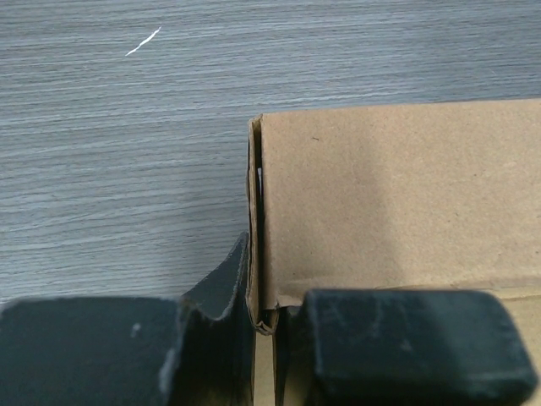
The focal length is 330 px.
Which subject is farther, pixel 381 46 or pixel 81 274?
pixel 381 46

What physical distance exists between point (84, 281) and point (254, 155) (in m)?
0.126

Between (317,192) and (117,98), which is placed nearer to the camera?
(317,192)

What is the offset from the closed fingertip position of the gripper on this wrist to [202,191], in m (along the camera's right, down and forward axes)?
(-0.032, -0.025, 0.022)

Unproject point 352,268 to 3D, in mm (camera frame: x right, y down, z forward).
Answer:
(17, 14, 71)

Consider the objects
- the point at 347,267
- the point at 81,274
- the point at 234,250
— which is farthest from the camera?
the point at 81,274

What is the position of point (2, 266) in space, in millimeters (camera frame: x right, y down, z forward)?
(-132, 31, 161)

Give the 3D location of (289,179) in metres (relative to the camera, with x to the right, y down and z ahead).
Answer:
(0.004, -0.006, 0.078)

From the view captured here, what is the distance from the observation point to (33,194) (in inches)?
6.65

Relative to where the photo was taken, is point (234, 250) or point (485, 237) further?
point (234, 250)

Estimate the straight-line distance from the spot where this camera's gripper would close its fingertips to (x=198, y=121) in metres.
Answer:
0.078

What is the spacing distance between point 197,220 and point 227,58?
0.093m

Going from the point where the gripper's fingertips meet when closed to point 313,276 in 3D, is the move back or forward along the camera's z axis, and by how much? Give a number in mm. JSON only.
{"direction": "back", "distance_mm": 78}

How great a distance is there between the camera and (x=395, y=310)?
3.3 centimetres

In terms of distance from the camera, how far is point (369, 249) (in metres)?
0.072

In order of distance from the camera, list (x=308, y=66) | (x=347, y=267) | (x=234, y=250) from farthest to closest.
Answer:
(x=308, y=66)
(x=234, y=250)
(x=347, y=267)

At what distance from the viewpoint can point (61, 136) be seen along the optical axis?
175 millimetres

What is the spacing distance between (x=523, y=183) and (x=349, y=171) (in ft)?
0.134

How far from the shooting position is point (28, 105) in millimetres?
179

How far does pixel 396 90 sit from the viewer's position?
184 millimetres

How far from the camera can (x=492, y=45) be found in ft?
0.626

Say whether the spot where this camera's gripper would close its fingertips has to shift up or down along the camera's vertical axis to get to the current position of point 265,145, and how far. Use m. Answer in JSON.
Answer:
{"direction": "up", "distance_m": 0.033}

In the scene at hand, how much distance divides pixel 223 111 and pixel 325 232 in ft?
0.414

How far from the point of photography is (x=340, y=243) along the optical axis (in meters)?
0.073

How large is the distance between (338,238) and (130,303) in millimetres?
49

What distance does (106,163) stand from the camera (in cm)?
17.3

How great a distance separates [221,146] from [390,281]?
0.414ft
